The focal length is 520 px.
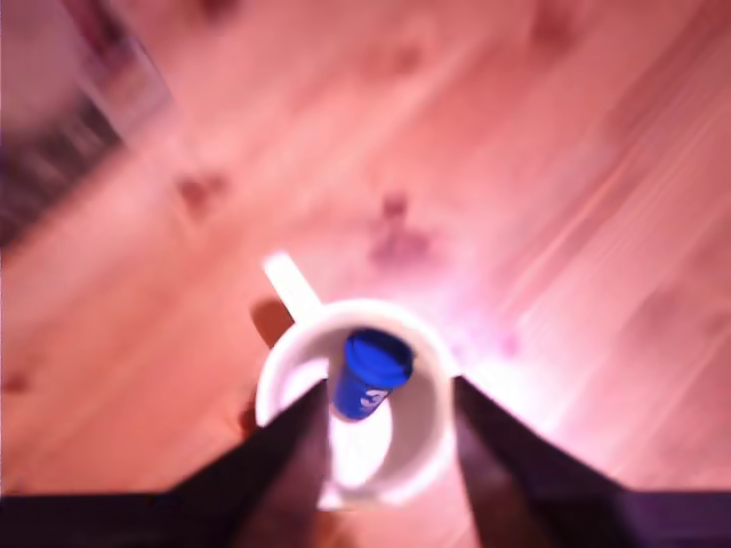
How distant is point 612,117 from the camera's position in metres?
0.34

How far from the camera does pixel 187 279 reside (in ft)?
0.99

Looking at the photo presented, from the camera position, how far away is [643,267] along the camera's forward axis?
312 millimetres

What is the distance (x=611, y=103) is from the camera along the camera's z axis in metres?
0.34

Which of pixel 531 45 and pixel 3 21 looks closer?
pixel 3 21

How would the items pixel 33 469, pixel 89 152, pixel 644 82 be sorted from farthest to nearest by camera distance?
1. pixel 644 82
2. pixel 89 152
3. pixel 33 469

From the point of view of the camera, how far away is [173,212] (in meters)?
0.31

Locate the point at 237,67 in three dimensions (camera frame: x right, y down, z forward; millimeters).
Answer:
(-83, -135, 340)

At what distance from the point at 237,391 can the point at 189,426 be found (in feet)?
0.10

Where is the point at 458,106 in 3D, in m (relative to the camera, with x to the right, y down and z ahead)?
(0.061, -0.109, 0.337)

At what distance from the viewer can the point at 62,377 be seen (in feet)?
0.94

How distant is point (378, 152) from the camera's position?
0.33 metres

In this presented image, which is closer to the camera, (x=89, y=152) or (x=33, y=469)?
(x=33, y=469)

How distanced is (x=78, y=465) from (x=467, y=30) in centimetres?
35.4

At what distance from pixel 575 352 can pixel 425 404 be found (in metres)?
0.12

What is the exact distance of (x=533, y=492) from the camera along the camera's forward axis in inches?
3.08

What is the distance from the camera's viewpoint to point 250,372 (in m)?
0.29

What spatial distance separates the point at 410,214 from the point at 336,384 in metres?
0.12

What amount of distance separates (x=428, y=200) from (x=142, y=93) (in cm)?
18.3

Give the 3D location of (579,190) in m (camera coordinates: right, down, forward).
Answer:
(0.134, -0.053, 0.324)

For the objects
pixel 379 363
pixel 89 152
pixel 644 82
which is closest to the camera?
pixel 379 363

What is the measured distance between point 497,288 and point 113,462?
23.2 centimetres
